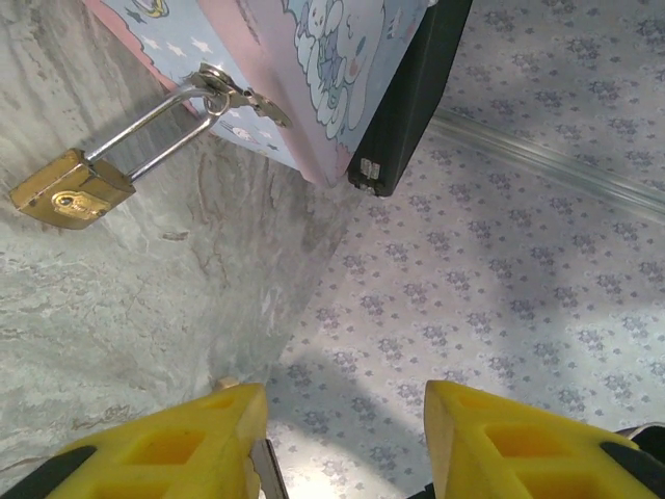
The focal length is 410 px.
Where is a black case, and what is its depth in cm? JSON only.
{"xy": [414, 94], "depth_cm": 36.1}
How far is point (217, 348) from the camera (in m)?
0.383
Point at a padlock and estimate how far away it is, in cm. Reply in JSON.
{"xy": [79, 186], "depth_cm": 13.7}
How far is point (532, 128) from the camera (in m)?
0.755
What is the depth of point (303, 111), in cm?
13.4
